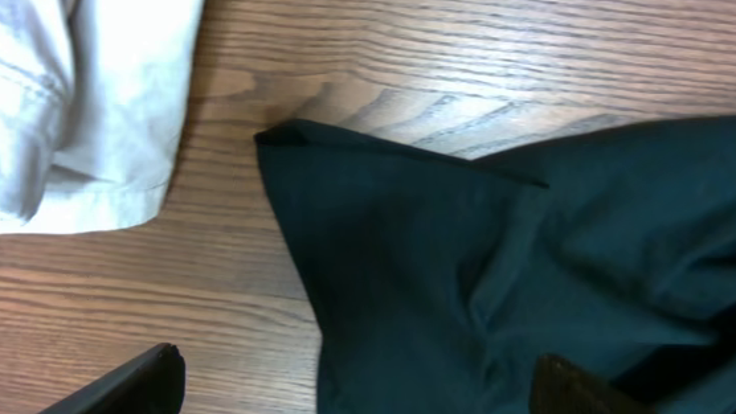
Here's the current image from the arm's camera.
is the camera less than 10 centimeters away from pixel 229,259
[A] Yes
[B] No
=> [B] No
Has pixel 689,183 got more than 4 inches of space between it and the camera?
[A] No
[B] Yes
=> [B] Yes
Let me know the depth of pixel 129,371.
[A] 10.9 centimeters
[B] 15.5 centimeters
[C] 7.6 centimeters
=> [C] 7.6 centimeters
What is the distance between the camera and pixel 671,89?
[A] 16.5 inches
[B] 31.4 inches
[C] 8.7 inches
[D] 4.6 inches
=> [C] 8.7 inches
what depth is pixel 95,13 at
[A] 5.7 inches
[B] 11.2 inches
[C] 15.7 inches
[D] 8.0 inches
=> [A] 5.7 inches
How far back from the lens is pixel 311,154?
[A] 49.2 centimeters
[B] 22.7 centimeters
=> [B] 22.7 centimeters
